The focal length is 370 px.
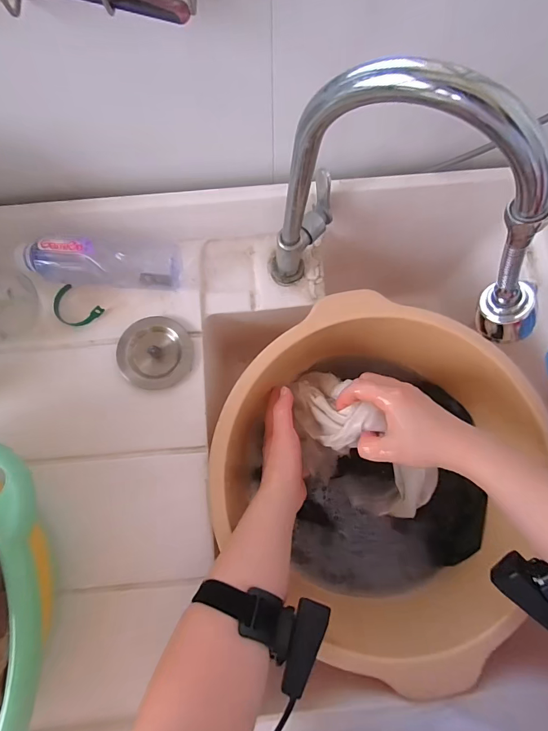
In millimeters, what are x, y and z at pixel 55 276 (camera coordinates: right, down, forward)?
(-262, -107, 445)

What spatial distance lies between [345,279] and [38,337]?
51.5 cm

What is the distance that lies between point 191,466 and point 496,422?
1.269 ft

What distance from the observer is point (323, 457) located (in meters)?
0.504

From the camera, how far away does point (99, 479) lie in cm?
40.0

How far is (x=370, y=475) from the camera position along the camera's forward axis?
496 mm

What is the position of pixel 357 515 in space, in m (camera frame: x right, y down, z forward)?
(0.113, 0.203, 0.505)

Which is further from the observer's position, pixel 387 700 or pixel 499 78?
pixel 387 700

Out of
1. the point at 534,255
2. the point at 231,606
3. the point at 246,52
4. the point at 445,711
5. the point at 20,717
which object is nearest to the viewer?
the point at 20,717

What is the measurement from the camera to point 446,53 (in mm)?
314

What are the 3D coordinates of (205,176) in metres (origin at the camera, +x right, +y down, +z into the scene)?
(-0.095, -0.261, 0.514)

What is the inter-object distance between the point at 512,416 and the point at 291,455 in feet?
0.909

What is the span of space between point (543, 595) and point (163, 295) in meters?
0.481

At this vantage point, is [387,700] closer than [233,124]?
Yes

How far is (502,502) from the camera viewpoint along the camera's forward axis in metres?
0.324

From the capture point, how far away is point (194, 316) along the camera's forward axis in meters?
0.453

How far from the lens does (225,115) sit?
47.3 cm

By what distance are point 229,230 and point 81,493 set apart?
356 millimetres

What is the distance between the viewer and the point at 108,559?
15.50 inches

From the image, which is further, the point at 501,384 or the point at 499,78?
the point at 501,384

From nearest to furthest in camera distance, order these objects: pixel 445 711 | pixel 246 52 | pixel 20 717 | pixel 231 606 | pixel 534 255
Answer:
pixel 20 717
pixel 231 606
pixel 445 711
pixel 246 52
pixel 534 255

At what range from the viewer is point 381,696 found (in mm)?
369

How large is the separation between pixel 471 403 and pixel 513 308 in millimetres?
225
